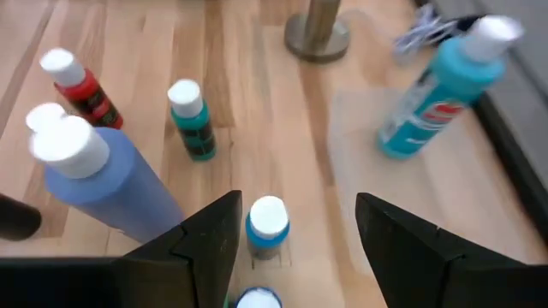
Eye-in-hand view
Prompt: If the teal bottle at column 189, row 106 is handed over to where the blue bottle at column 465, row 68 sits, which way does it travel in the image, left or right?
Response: right

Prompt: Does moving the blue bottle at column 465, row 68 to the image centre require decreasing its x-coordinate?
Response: yes

